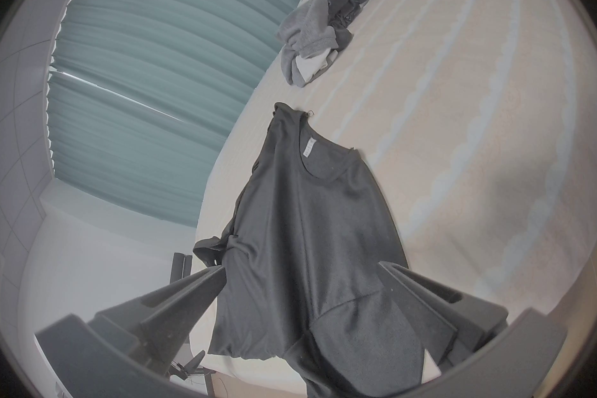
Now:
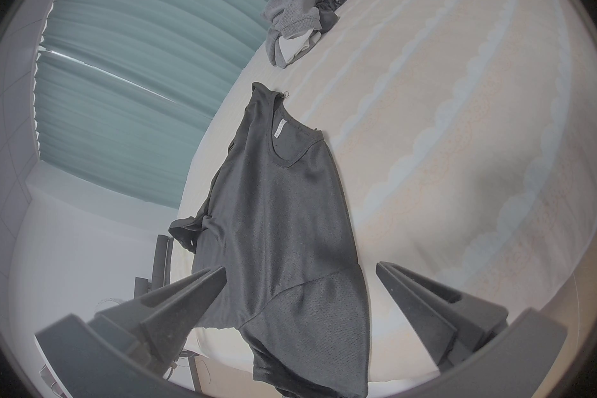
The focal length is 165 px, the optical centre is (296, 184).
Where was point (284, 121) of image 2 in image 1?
[313, 139]
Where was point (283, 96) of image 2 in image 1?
[307, 115]
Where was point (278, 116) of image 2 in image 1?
[305, 135]
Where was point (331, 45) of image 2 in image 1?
[350, 63]
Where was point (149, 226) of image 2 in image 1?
[165, 244]
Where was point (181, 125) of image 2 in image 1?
[196, 144]
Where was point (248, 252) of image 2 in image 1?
[288, 272]
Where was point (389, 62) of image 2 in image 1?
[415, 80]
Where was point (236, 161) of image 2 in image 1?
[262, 180]
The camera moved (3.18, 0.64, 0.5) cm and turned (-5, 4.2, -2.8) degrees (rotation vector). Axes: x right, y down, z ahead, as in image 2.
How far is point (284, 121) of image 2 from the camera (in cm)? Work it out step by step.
Match in image 1: (313, 139)
Lens distortion: small
With the camera's turn undone = (313, 139) rotated by (5, -4.2, 2.8) degrees = (304, 124)
Parallax in x = 304 - 284 = 20 px
Pixels from centre = 304 - 296 = 8 px
Depth = (focal length * move right - pixels from centre * move ahead) / parallax = (165 * 3.18 - 8 * 0.5) / 20 = (524.7 - 4) / 20 = 520.7 / 20 = 26.0 cm
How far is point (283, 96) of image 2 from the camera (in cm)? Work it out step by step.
Match in image 1: (307, 115)
Lens distortion: too large to triangulate
Estimated depth: about 28.8 cm
